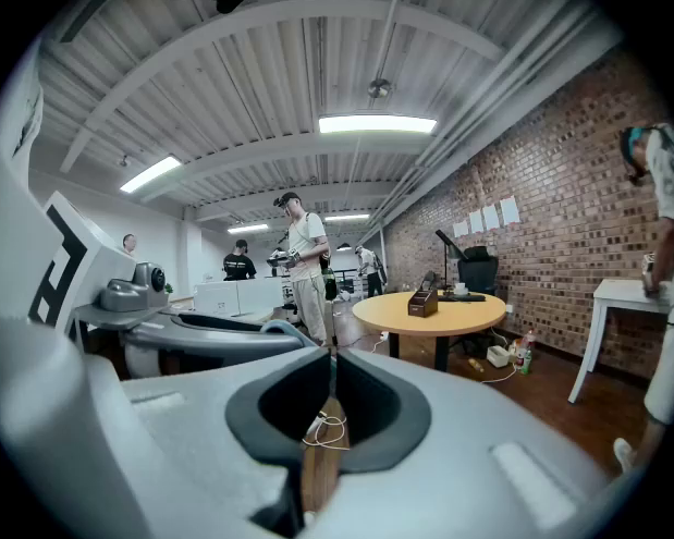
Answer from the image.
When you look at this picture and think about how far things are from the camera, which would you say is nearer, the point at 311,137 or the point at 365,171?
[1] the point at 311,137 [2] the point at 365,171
[1]
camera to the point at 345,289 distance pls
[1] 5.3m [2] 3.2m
[1]
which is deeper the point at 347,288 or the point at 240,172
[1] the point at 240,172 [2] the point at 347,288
[2]
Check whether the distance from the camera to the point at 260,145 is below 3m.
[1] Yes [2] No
[1]
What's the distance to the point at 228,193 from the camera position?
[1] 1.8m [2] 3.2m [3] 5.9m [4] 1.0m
[2]
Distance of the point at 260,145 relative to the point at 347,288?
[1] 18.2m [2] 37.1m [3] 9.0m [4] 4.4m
[4]
